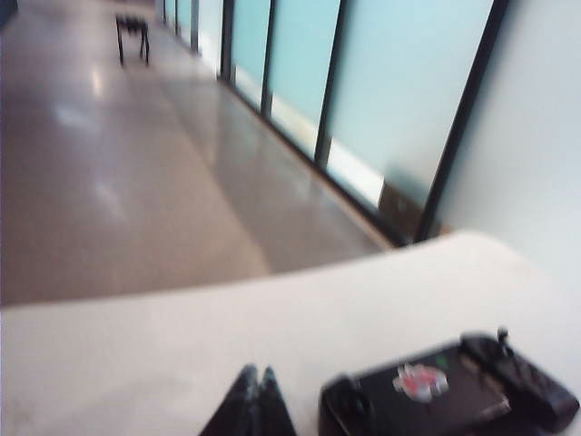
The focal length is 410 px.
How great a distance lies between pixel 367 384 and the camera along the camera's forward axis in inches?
13.91

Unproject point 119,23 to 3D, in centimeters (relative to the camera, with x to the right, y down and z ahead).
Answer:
(-177.6, -194.9, 411.6)

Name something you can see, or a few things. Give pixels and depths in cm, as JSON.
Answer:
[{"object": "bare table", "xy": [182, 346], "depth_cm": 40.2}, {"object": "remote control", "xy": [445, 396], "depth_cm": 35.4}]

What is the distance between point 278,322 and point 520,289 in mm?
370

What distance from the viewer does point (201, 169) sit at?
2.438 metres

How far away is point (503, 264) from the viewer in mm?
651

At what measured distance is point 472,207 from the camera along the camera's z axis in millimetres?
1602

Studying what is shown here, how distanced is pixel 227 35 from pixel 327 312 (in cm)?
412.2

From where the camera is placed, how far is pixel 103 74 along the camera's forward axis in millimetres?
3727

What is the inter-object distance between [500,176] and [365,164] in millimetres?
849

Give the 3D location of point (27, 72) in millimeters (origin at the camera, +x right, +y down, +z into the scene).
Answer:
(-2250, -1224, 3435)

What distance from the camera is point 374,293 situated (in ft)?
1.736

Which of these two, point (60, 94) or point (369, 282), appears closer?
point (369, 282)

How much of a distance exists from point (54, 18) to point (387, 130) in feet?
15.518

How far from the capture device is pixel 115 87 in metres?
3.503

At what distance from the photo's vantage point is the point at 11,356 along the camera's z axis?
0.360 metres

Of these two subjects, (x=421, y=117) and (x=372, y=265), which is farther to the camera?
(x=421, y=117)

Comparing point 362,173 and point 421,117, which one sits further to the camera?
point 362,173
